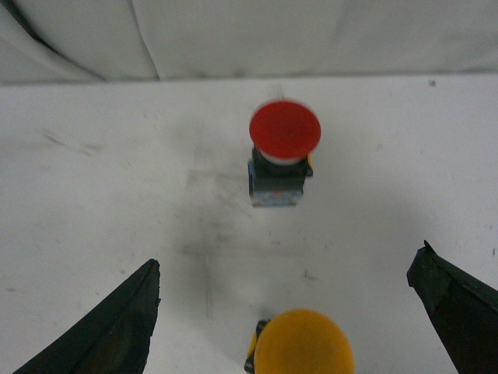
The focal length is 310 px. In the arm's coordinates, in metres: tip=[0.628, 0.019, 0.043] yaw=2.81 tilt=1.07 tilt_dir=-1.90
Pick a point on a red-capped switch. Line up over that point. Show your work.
Red-capped switch: at (284, 156)
Where the gripper would land: (259, 315)
Gap right in the picture ~ 0.009 m
Gap up in the picture ~ 0.065 m
Picture right, in the arm's axes = (cos(yaw), sin(yaw)) = (cos(2.81), sin(2.81)) = (-0.946, 0.326)
Picture up, in the arm's axes = (-sin(yaw), cos(yaw)) = (-0.326, -0.946)
Move = gap right * picture right + gap up * picture up = 0.009 * (-0.946, 0.326) + 0.065 * (-0.326, -0.946) = (-0.030, -0.059) m
Goal = tip + move = (0.628, 0.019) + (-0.030, -0.059) = (0.598, -0.040) m
Distance to move = sqrt((-0.030)**2 + (-0.059)**2) = 0.066 m
Lined up before moving (within 0.02 m)? 0.066 >= 0.02, so no
